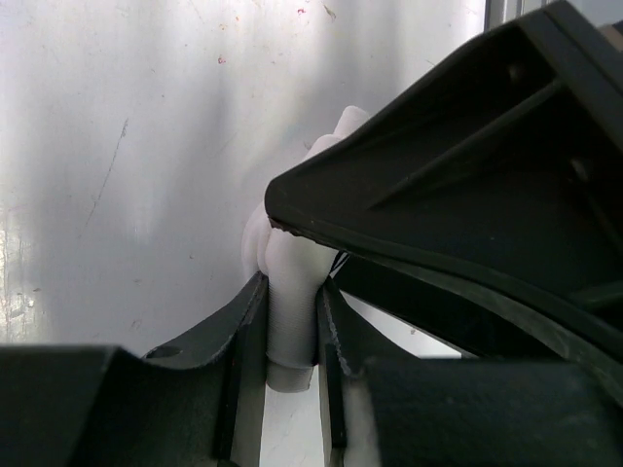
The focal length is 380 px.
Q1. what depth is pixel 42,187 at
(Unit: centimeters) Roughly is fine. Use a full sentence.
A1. The camera is separated from pixel 42,187 by 11 cm.

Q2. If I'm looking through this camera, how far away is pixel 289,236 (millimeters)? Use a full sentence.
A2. The distance from the camera to pixel 289,236 is 126 mm.

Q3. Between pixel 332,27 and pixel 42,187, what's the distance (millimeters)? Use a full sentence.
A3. Going straight from pixel 332,27 to pixel 42,187 covers 127 mm.

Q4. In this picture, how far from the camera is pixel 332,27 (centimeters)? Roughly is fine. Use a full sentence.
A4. Along the camera's viewing axis, pixel 332,27 is 16 cm out.

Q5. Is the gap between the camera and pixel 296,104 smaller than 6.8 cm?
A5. No

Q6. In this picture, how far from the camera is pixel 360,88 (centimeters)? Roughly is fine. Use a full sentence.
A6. In this image, the depth of pixel 360,88 is roughly 17 cm.

